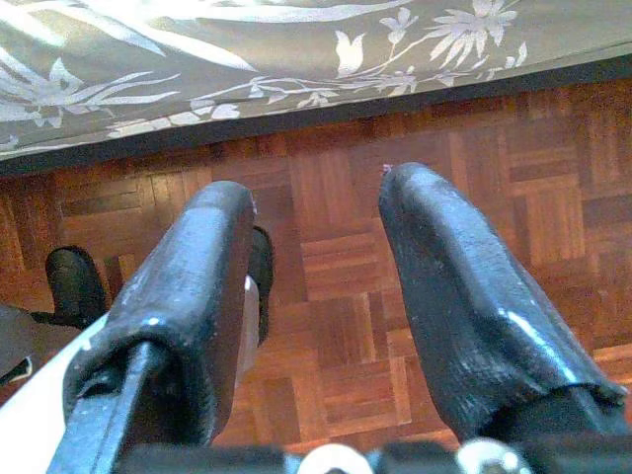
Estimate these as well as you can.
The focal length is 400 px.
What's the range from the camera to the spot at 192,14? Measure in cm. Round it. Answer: 28
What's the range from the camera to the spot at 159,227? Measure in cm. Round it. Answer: 67
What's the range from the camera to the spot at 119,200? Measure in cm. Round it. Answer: 67
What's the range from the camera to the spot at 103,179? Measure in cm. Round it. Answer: 66
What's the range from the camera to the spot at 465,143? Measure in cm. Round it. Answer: 70
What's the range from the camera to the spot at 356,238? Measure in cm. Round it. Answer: 71
